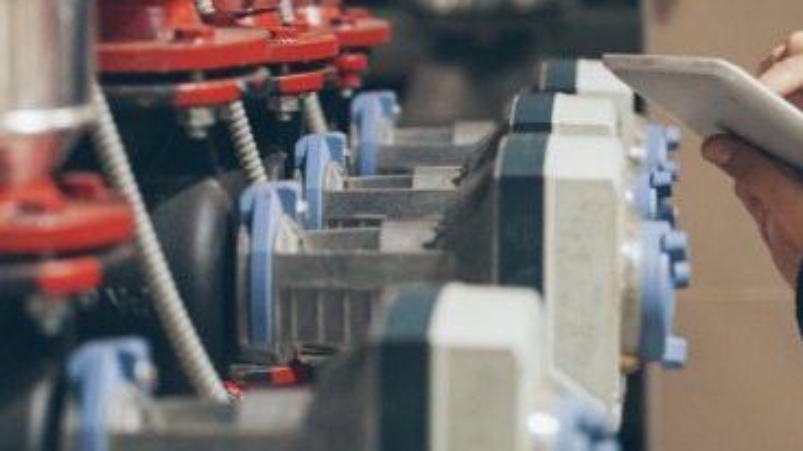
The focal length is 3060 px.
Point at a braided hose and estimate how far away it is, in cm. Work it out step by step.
Pixel: (154, 257)
Opposite edges: (92, 86), (211, 399)
Apparent size = sqrt((211 - 92)^2 + (399 - 86)^2) = 335 px
Physical size ≈ 20.5 cm
Distance from the camera = focal length * physical size / apparent size = 3060 * 20.5 / 335 = 187.3 cm
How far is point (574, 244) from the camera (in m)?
1.882
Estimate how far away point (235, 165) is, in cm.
209.2
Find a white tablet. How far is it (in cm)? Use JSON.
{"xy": [766, 128], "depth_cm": 217.6}
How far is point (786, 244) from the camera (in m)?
2.282
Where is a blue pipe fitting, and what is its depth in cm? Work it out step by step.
Pixel: (263, 250)
Opposite edges: (257, 347), (272, 182)
Apparent size = sqrt((272 - 257)^2 + (347 - 182)^2) = 166 px
Physical size ≈ 10.6 cm
Distance from the camera = focal length * physical size / apparent size = 3060 * 10.6 / 166 = 195.4 cm
